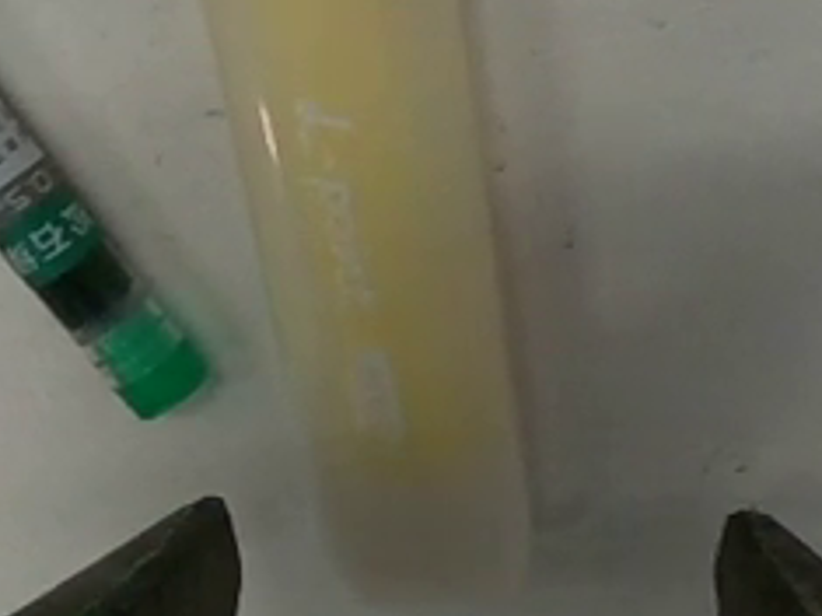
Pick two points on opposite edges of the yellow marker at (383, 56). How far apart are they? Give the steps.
Physical span ≈ 2.4 cm
Edge pixels: (226, 86), (470, 40)
Span in the image = √((470 − 226)² + (86 − 40)²) = 248 px
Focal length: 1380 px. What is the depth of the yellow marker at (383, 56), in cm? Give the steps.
Distance from the camera = focal length × physical span ÷ span in the image = 1380 × 2.4 ÷ 248 = 13.4 cm
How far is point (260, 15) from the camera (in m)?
0.127
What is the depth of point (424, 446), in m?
0.147
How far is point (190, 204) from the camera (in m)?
0.145
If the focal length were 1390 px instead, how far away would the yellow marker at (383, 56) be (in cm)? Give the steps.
Distance from the camera = focal length × physical span ÷ span in the image = 1390 × 2.4 ÷ 248 = 13.5 cm
